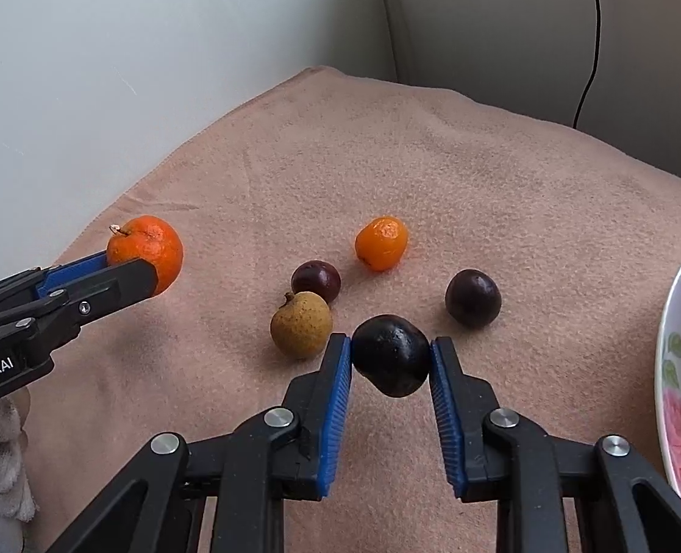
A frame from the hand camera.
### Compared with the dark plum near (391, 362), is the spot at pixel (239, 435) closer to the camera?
Yes

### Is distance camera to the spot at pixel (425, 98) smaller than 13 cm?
No

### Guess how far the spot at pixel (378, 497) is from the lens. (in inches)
The distance between the lens and the spot at pixel (378, 497) is 4.9 in.

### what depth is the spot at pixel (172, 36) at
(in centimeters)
The spot at pixel (172, 36) lies at roughly 25.1 cm from the camera.

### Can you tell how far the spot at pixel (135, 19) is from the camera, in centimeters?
The spot at pixel (135, 19) lies at roughly 21.8 cm from the camera.

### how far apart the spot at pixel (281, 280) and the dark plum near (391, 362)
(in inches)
Measured point to point, the spot at pixel (281, 280) and the dark plum near (391, 362) are 4.2 in apart.

